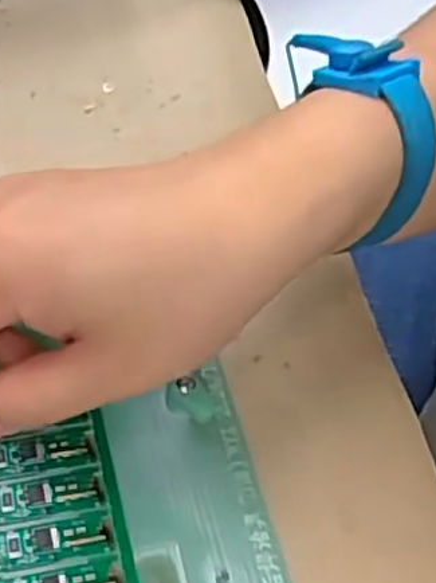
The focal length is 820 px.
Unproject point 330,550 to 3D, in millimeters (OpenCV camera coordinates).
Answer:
(41, 96, 305)

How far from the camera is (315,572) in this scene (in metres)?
0.298

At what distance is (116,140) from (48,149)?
3.3 centimetres

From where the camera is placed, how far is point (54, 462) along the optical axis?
0.296m

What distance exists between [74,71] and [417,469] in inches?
10.10

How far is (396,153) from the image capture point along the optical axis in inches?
11.52

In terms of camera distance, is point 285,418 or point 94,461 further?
point 285,418

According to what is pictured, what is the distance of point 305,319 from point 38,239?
14.4 cm

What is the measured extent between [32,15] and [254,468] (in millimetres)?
282

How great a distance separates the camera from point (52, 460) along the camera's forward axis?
29.6cm

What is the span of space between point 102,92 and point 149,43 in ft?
0.133

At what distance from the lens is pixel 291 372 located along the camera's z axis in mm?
342

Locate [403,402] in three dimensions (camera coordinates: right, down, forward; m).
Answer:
(0.075, 0.046, 0.347)

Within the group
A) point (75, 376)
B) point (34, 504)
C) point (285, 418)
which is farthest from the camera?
point (285, 418)

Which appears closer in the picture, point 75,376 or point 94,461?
point 75,376

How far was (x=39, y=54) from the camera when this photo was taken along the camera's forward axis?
1.420 feet

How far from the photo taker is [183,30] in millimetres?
446

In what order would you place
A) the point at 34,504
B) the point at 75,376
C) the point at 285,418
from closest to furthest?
the point at 75,376 → the point at 34,504 → the point at 285,418

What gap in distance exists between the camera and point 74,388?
0.854 feet

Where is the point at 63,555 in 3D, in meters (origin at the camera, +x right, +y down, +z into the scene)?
(-0.054, 0.092, 0.278)

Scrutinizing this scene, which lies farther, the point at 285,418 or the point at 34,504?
the point at 285,418

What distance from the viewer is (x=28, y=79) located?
0.426 meters

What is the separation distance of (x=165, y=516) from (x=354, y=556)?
0.071m
